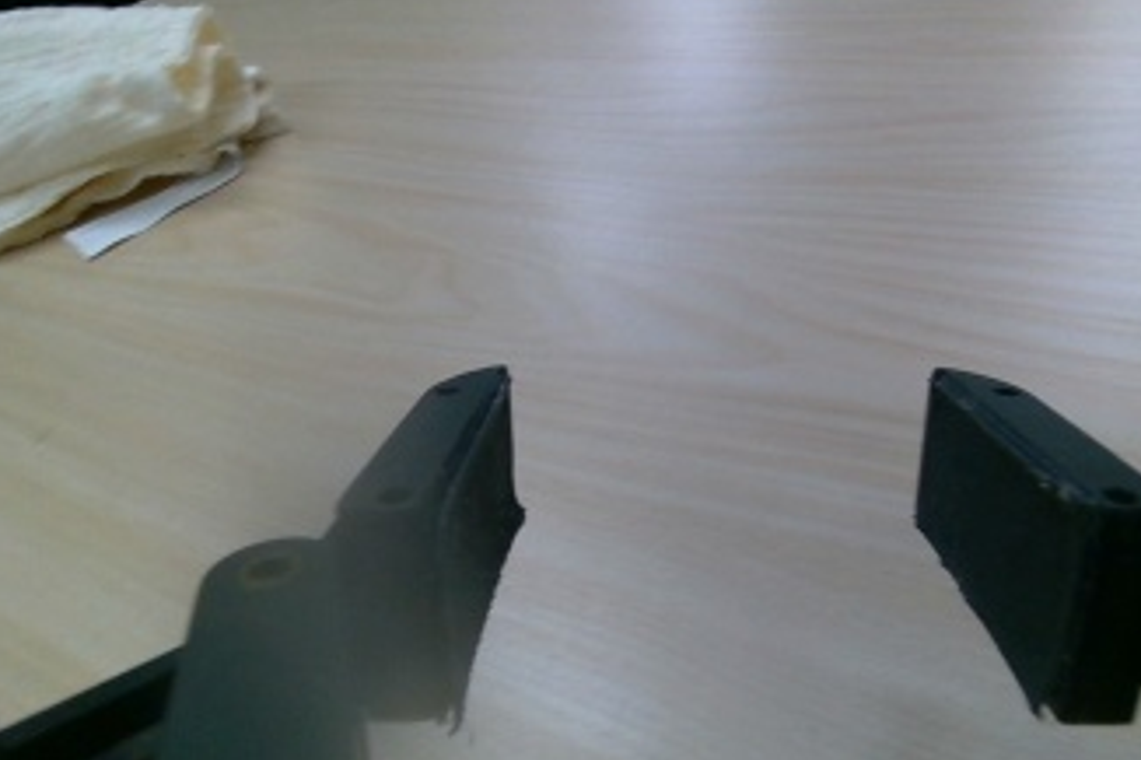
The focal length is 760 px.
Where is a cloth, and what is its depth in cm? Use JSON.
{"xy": [75, 103], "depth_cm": 29.8}
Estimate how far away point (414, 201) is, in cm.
28.4
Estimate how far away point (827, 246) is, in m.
0.221
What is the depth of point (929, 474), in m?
0.096
